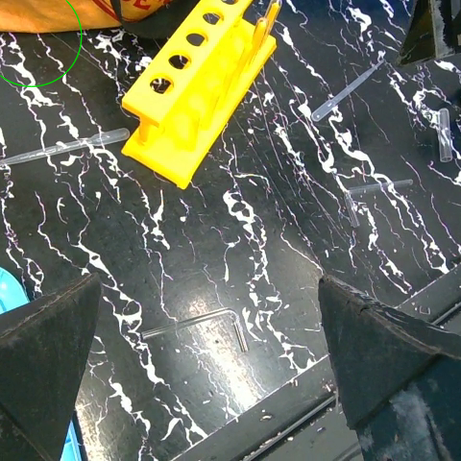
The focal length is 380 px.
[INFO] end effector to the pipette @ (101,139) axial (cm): 25.4
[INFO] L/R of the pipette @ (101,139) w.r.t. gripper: left
